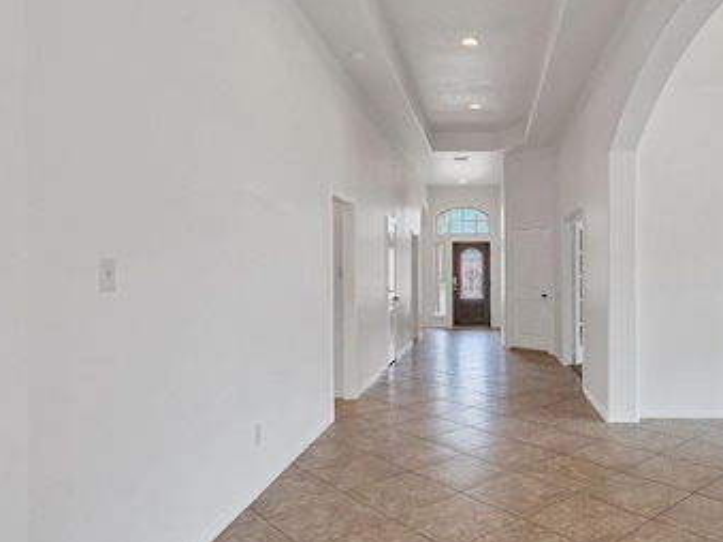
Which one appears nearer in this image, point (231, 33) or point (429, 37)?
point (231, 33)

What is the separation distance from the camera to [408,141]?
7.27 m

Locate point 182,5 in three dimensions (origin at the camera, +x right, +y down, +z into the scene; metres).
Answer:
(-0.74, -1.17, 2.49)

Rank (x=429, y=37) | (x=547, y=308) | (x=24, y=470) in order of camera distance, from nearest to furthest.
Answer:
(x=24, y=470), (x=429, y=37), (x=547, y=308)

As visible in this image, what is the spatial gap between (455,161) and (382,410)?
17.3 ft

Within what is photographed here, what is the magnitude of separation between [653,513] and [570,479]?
58cm

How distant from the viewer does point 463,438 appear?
3931 mm

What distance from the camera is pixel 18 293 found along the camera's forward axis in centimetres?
144

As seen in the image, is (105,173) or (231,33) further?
(231,33)

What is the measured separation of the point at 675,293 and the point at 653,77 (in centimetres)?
191

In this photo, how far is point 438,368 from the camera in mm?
6901

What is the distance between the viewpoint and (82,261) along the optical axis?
1.94 metres

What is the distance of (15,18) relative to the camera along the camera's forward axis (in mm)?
1431

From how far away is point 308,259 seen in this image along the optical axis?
400 centimetres

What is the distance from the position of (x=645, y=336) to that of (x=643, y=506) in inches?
78.9

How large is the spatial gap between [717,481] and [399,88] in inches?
172

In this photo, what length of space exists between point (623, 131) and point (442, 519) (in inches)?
126

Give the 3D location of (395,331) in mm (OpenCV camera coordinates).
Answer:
(608, 918, 7744)

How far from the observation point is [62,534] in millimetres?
1855

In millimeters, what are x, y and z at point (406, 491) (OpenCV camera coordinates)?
(301, 1313, 3037)

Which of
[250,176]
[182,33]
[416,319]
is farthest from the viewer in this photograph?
[416,319]

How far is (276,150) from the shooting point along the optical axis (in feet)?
11.4

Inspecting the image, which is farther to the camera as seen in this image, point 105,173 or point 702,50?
point 702,50
